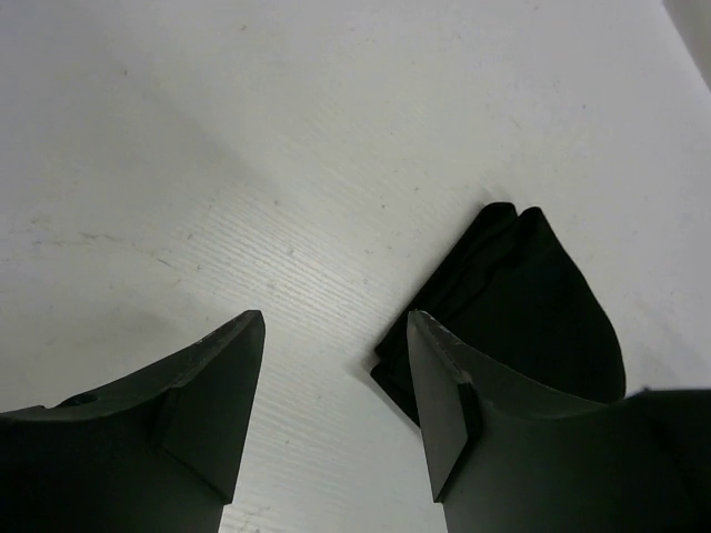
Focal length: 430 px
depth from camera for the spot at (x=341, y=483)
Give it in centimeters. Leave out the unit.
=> 23.7
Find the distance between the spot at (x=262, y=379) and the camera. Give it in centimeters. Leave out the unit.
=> 21.4
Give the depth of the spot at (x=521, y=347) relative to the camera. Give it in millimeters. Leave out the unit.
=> 290
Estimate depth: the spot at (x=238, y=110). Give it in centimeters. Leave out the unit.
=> 20.9
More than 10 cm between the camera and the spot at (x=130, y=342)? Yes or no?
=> yes
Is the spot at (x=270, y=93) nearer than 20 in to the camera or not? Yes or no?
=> yes
